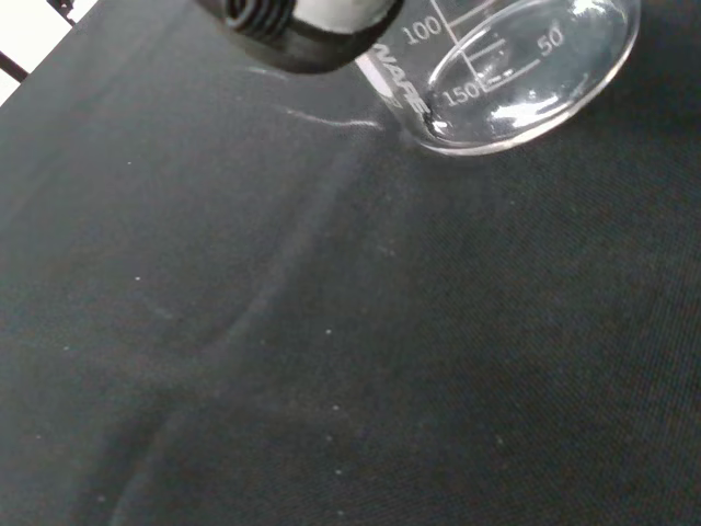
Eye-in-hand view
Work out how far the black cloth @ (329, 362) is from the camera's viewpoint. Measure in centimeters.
15.2 cm
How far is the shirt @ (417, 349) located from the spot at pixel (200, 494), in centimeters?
No shirt visible
